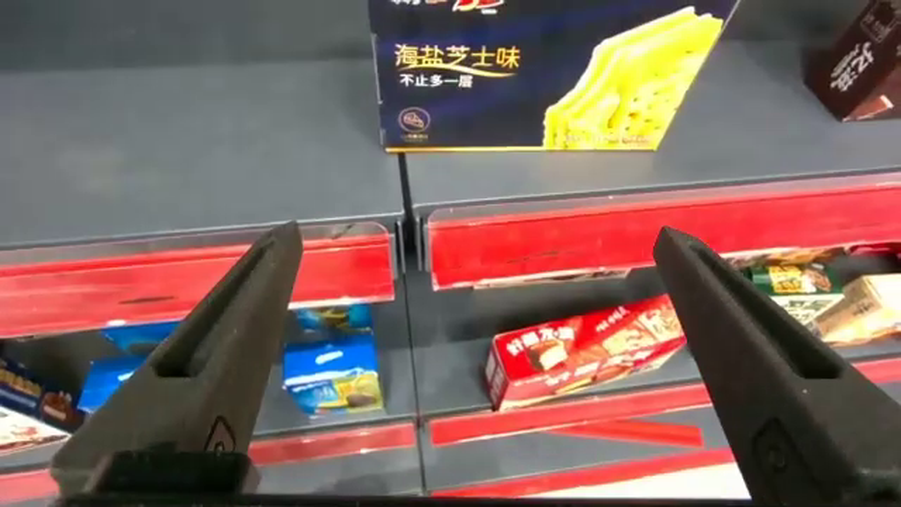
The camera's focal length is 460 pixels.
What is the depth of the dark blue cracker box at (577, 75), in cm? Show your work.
Physical span ≈ 15.5 cm
Edges: (377, 75), (696, 75)
Span in pixels = 696 − 377 = 319 px
Depth = focal length × physical span ÷ span in pixels = 460 × 15.5 ÷ 319 = 22.4 cm
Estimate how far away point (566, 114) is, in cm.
24.2
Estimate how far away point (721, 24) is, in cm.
20.2
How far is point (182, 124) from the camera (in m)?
0.272
